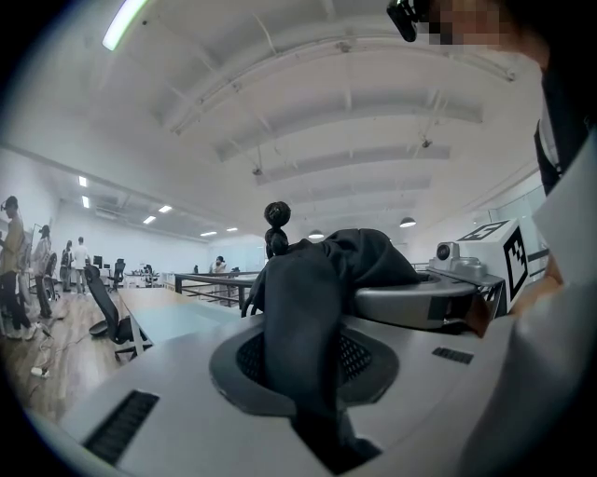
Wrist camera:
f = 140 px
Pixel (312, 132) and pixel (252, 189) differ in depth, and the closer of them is pixel (312, 132).
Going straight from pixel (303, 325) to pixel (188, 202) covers 3.18 m.
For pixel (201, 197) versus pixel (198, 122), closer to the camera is pixel (198, 122).
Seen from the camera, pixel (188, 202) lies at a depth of 2.30 m.
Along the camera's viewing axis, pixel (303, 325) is 0.08 m out.
